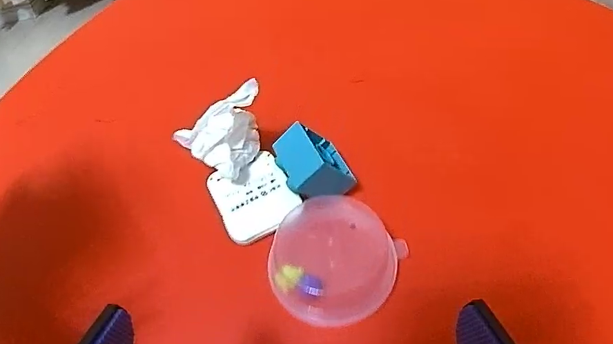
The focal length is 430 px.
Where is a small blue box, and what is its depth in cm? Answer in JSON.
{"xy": [313, 160], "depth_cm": 19.5}
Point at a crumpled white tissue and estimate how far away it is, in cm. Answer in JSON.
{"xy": [226, 133], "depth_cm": 20.7}
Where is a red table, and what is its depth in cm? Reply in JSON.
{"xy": [499, 92], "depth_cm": 25.2}
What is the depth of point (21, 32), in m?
1.532
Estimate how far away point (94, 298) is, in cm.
20.3
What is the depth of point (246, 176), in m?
0.227
